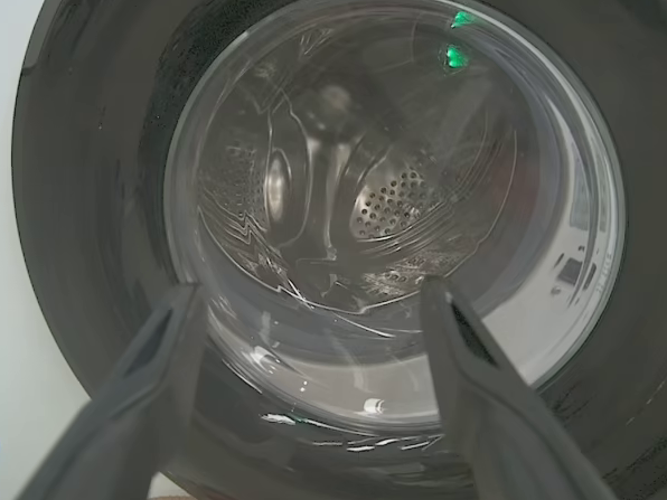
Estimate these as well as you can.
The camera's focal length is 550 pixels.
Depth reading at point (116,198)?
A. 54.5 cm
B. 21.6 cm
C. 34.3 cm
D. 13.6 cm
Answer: C.
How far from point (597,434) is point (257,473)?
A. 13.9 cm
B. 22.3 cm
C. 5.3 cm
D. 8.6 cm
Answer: B.
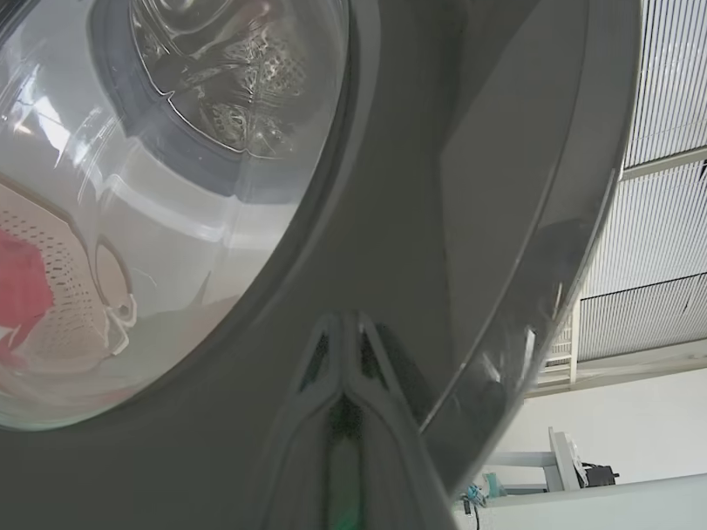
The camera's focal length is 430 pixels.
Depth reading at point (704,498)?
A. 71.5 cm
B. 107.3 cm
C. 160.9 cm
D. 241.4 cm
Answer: B.
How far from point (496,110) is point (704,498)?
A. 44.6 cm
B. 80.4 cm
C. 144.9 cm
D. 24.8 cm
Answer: C.
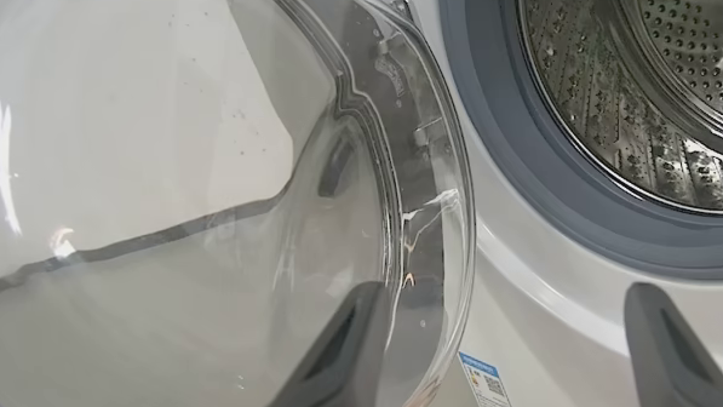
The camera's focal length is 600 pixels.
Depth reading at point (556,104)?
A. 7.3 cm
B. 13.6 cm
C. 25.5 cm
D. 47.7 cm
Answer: D.
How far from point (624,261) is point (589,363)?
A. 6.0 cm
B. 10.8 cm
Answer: B.
